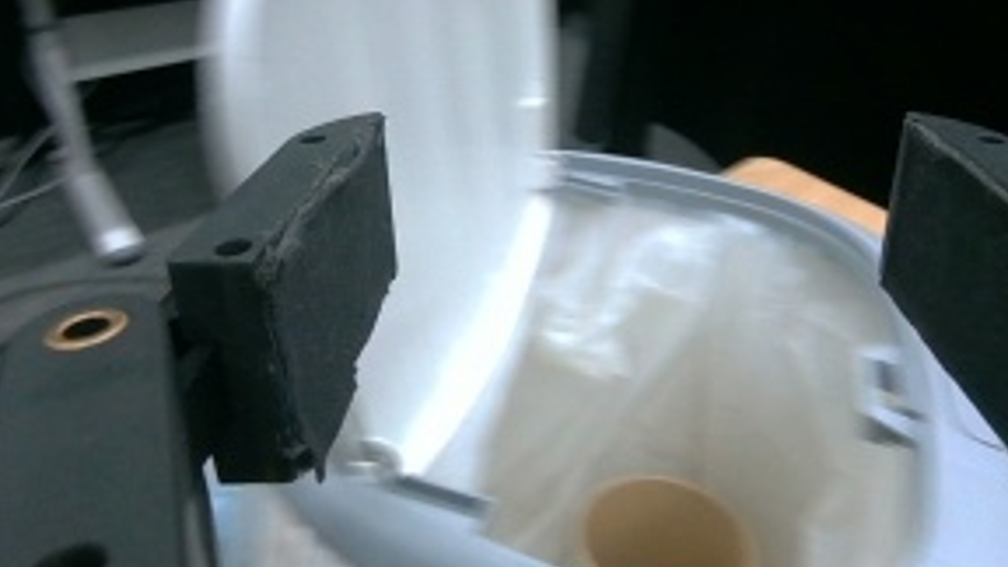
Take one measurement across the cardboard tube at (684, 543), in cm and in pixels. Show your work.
Physical span ≈ 6.8 cm
Endpoints: (584, 515), (746, 561)
Span in pixels = √((746 - 584)² + (561 - 515)²) = 168 px
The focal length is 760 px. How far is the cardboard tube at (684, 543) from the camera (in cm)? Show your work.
Depth = focal length · physical span / span in pixels = 760 · 6.8 / 168 = 30.8 cm
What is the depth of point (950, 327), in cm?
9.1
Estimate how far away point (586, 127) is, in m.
1.757
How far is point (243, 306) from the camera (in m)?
0.070
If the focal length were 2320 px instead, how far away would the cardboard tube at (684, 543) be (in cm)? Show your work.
Depth = focal length · physical span / span in pixels = 2320 · 6.8 / 168 = 93.9 cm
